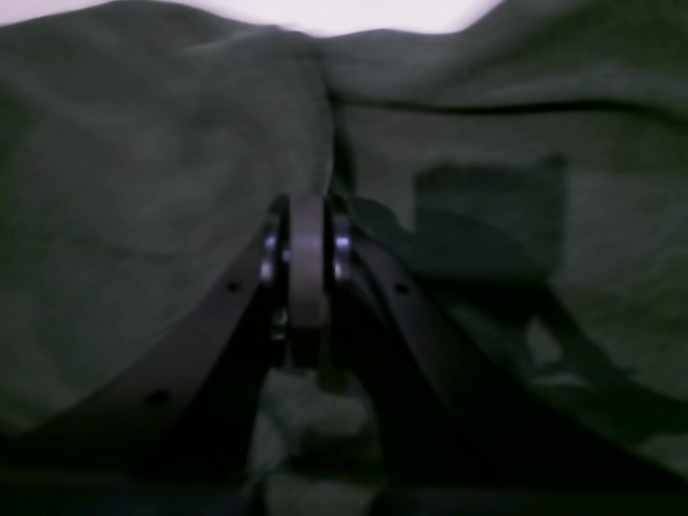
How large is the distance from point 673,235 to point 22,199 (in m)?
0.259

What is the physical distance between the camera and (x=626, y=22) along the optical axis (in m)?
0.101

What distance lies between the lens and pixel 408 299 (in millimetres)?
78

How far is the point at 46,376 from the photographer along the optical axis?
242 mm

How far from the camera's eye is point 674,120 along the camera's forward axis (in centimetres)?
9.6

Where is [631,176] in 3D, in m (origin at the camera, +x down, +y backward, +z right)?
(-0.020, -0.103, 0.071)

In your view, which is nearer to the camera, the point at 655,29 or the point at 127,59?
the point at 655,29

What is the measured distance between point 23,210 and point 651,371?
26.6 centimetres

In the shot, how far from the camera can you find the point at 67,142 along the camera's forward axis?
0.163m

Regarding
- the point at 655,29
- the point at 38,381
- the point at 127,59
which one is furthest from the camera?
the point at 38,381

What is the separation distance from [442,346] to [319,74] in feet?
0.294

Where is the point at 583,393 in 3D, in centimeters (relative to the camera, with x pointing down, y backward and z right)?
(4.0, -12.3, 7.1)

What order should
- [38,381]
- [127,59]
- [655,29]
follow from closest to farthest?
[655,29], [127,59], [38,381]

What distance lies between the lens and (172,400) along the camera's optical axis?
5.4 cm

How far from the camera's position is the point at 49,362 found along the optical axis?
234mm

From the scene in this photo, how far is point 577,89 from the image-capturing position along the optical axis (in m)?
0.100

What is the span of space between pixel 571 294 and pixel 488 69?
6.6 cm

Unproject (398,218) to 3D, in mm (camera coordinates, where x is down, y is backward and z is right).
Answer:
(-12, -124, 17)

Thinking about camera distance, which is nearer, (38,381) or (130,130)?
(130,130)

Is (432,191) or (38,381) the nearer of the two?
(432,191)

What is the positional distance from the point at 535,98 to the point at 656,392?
0.088 m

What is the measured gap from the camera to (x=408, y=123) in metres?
0.116

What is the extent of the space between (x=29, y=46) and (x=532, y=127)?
7.86 inches
